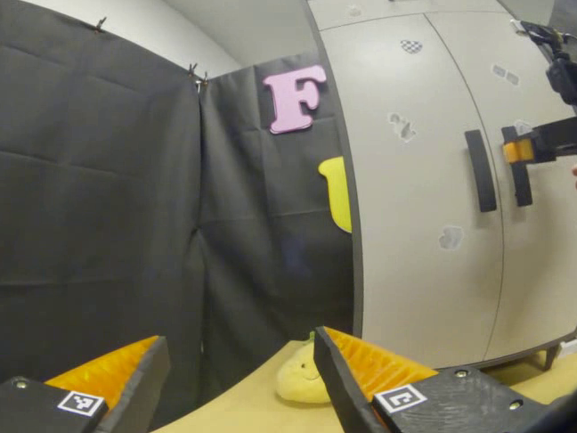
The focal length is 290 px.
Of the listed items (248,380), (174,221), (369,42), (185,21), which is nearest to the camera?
(369,42)

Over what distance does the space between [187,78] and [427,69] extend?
47.70 inches

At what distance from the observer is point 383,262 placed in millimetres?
482

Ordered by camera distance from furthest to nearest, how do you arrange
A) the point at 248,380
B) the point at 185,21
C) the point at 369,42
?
the point at 185,21 > the point at 248,380 > the point at 369,42

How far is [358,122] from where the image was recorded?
499 millimetres

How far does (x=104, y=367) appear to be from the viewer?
9.1 cm

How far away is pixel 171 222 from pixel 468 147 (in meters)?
0.989

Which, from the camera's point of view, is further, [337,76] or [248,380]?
[248,380]

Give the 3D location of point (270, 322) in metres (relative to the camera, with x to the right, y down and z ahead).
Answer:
(-0.063, 0.525, 1.160)

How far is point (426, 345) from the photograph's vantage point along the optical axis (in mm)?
440

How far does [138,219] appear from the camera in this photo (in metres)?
0.871

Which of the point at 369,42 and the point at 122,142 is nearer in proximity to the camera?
the point at 369,42

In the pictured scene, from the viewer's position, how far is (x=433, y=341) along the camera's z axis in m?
0.436

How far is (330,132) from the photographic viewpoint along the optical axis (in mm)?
1095

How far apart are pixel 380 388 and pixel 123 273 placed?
901mm

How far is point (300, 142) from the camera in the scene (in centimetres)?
113.0

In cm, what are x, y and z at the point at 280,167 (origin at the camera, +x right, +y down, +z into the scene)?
(-2.8, -22.9, 115.0)

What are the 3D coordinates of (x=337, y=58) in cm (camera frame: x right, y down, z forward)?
(12.0, -37.1, 51.1)

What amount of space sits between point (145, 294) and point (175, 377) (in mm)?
436

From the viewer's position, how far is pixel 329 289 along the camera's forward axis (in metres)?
1.073

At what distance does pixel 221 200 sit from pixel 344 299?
685mm

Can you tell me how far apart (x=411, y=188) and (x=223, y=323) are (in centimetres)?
104.2

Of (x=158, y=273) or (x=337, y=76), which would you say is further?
(x=158, y=273)
